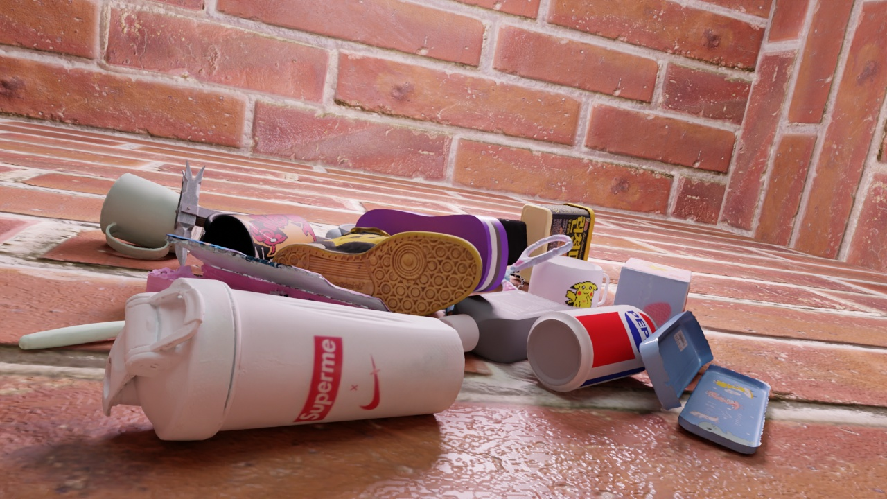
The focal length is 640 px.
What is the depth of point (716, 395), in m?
0.576
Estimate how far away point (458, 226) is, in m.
0.716
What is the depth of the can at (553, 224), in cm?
102.6
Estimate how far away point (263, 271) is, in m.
0.572
